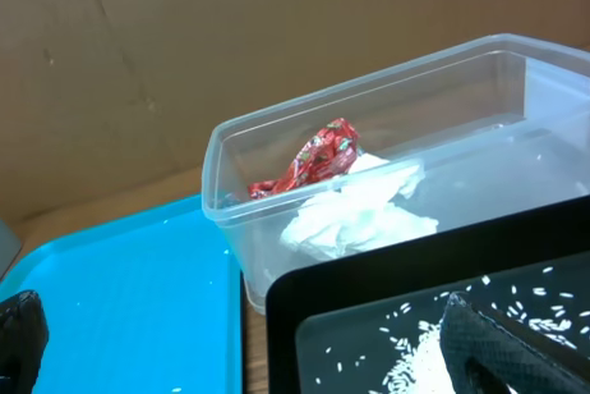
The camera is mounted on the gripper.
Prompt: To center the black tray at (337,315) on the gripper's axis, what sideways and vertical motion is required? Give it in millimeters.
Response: Shift 71 mm right and 161 mm down.

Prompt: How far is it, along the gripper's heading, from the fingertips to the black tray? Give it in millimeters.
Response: 162 mm forward.

